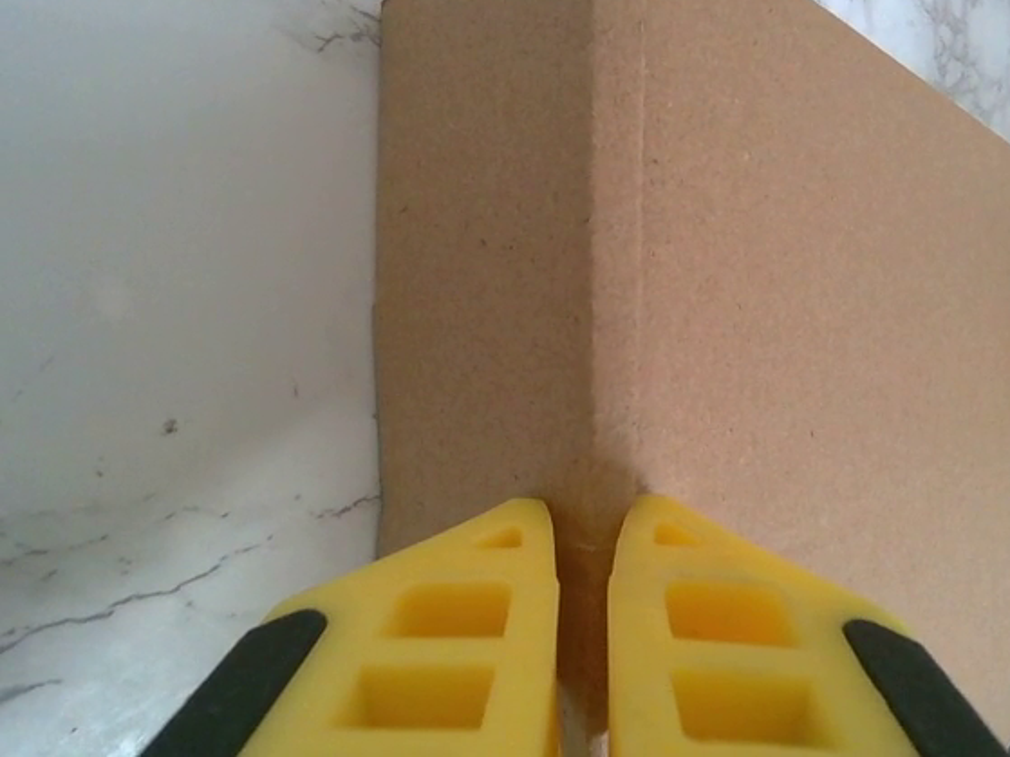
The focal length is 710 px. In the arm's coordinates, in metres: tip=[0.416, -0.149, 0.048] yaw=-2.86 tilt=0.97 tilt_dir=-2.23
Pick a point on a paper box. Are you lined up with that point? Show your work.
Paper box: pixel (725, 288)
Spot straight below the gripper: (401, 488)
Gap right in the picture ≈ 0.021 m
Gap up in the picture ≈ 0.034 m
Picture right, in the arm's axes = (cos(yaw), sin(yaw)) = (cos(-2.86), sin(-2.86)) = (-0.961, -0.278)
Picture up, in the arm's axes = (-sin(yaw), cos(yaw)) = (0.278, -0.961)
Move = gap right · picture right + gap up · picture up = 0.021 · (-0.961, -0.278) + 0.034 · (0.278, -0.961) = (-0.011, -0.039) m
Goal = tip + move = (0.416, -0.149) + (-0.011, -0.039) = (0.405, -0.188) m
Length of the move = √((-0.011)² + (-0.039)²) = 0.041 m
Lined up (within 0.02 m)? 0.041 ≥ 0.02, so no
